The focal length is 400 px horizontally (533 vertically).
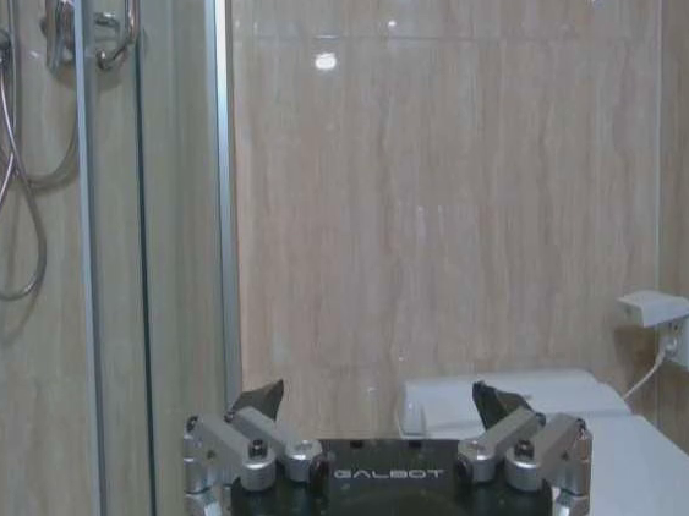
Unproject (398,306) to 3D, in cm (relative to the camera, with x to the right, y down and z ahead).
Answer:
(13.0, 8.9, 97.3)

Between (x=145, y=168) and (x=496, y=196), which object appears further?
(x=496, y=196)

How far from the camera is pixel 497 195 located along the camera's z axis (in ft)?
3.195

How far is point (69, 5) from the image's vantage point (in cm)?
83.1

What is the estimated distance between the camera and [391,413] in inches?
38.11

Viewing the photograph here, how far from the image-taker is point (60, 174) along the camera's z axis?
968 mm

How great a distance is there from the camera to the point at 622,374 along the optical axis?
974mm

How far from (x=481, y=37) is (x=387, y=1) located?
9.40 inches

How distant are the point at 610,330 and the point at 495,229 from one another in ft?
1.186

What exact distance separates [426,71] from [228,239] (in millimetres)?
563

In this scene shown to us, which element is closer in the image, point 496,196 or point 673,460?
point 673,460

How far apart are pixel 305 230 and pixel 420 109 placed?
0.357 meters

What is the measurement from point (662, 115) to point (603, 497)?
787 mm

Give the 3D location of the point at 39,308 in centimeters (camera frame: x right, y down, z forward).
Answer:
(-72.2, 9.1, 96.8)

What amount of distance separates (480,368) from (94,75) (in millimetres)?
889

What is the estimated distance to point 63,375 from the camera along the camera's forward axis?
0.964 meters

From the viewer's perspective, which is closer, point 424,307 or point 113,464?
point 113,464

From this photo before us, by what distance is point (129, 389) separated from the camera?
580 mm

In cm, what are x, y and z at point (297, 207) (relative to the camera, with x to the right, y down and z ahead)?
(-11.4, -9.2, 97.2)

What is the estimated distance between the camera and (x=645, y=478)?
1.903ft

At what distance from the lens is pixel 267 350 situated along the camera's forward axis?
974 millimetres
